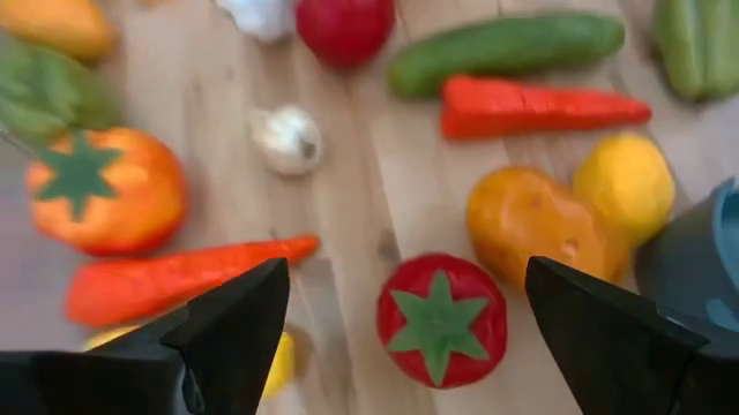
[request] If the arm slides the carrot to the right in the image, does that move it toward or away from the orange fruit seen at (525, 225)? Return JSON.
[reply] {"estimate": "toward"}
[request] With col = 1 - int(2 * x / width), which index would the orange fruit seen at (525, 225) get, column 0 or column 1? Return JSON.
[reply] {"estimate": "column 0"}
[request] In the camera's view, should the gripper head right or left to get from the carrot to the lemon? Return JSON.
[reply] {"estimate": "right"}
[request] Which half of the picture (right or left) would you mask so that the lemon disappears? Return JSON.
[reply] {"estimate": "right"}
